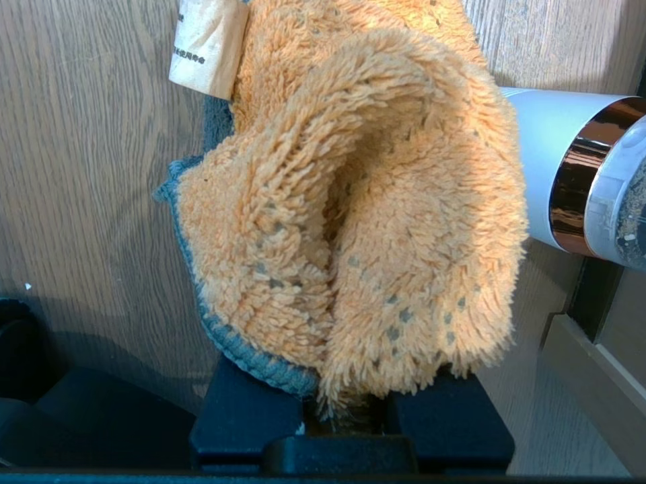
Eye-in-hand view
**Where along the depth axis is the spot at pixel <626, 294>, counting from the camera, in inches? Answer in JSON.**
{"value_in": 16.0}

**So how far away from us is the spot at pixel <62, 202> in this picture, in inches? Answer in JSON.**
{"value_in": 16.1}

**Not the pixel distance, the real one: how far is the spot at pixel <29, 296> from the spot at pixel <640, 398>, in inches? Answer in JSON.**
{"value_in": 23.8}

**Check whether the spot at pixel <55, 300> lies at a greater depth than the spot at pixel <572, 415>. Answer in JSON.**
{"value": false}

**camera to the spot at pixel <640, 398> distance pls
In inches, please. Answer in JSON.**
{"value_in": 15.2}

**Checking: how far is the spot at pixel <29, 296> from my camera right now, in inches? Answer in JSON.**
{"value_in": 17.8}

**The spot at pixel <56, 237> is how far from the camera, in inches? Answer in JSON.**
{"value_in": 16.7}

